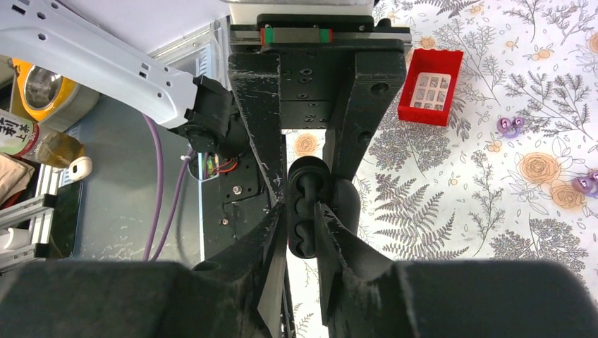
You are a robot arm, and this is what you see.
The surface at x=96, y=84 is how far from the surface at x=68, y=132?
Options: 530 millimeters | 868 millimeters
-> 530 millimeters
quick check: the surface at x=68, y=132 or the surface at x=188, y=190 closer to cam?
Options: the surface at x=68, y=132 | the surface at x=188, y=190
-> the surface at x=188, y=190
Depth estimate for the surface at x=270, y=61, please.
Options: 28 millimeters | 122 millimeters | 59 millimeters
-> 122 millimeters
